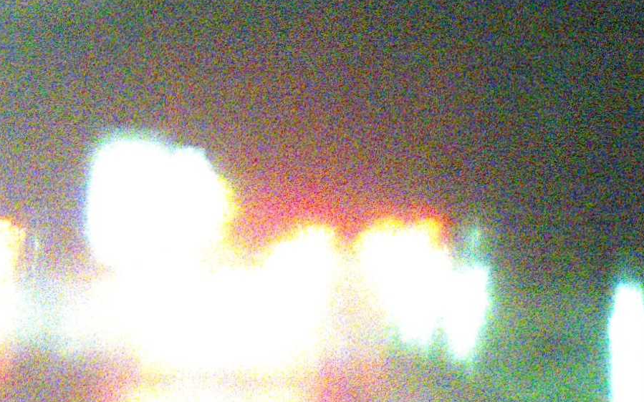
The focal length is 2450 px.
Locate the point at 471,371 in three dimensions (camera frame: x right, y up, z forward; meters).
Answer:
(1.68, -1.90, 27.41)

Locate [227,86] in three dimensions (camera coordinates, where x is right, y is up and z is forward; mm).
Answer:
(-2876, 3487, 75073)

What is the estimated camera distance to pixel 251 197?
75089 mm

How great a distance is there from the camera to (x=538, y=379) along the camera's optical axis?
26.1 m

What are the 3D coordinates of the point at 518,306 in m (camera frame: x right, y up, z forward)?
(2.40, -1.28, 29.90)

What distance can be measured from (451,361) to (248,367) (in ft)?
18.9

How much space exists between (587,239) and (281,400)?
60.6ft

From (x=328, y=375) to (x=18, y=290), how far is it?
2607 cm

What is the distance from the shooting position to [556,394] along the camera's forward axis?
22.4 m

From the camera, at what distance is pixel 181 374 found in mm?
23609

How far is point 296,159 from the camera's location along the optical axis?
7517 cm

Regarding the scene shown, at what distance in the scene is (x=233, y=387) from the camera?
23703 mm

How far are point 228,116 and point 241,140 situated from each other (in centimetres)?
84

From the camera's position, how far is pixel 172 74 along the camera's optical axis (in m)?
75.1

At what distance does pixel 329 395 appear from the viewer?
23658 mm

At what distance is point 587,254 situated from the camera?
41.3m
